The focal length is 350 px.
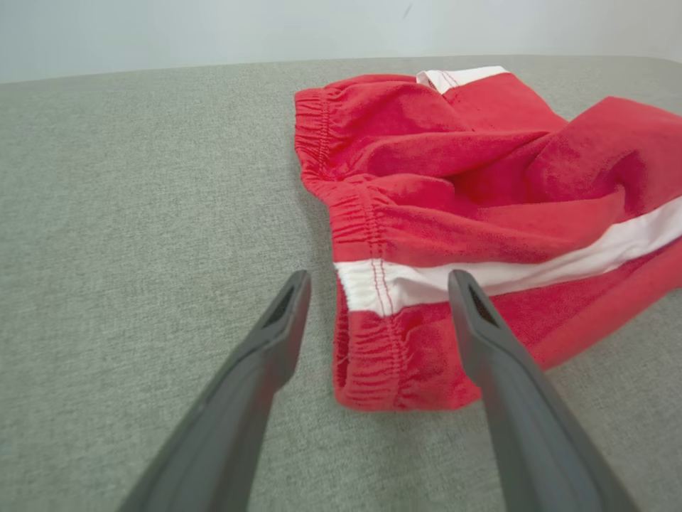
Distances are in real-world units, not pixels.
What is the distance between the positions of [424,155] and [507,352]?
107mm

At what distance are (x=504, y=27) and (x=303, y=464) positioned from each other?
634mm

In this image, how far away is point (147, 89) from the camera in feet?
0.865

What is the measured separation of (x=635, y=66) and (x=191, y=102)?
0.502 m

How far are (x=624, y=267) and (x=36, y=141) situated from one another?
329 mm

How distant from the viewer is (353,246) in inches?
4.50

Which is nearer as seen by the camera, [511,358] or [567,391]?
[511,358]

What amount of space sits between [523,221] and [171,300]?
0.491ft

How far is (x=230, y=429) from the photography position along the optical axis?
0.063 m

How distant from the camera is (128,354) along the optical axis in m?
0.139

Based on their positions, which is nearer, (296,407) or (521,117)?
(296,407)

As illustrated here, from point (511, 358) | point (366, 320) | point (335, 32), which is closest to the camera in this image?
point (511, 358)

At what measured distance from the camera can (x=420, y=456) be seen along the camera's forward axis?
12.2 centimetres

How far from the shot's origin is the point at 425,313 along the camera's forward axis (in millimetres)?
117

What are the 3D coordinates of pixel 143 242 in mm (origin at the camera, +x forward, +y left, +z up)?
(169, 92, 6)

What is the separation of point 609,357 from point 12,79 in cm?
62.0

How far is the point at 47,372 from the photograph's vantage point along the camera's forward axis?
0.135m

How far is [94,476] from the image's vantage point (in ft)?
0.384

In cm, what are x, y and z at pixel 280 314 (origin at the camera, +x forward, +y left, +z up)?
(9.0, 1.5, -1.5)

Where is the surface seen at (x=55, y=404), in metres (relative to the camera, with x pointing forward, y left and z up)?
(0.129, 0.101, -0.053)

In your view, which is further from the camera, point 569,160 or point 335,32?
point 335,32

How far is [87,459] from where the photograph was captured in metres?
0.120

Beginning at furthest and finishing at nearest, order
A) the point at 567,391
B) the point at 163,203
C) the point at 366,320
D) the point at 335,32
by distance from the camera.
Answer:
1. the point at 335,32
2. the point at 163,203
3. the point at 567,391
4. the point at 366,320
